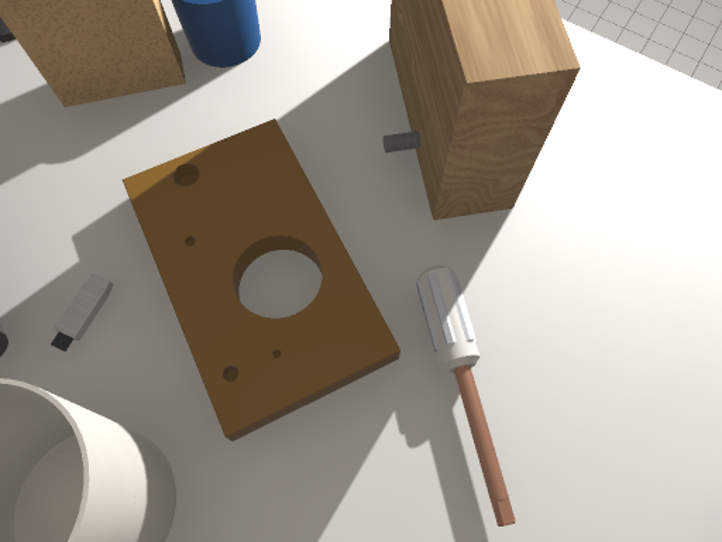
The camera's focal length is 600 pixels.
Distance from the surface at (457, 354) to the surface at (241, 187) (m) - 0.135 m
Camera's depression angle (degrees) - 67°
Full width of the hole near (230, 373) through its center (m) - 0.007 m
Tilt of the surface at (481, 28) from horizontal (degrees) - 0°
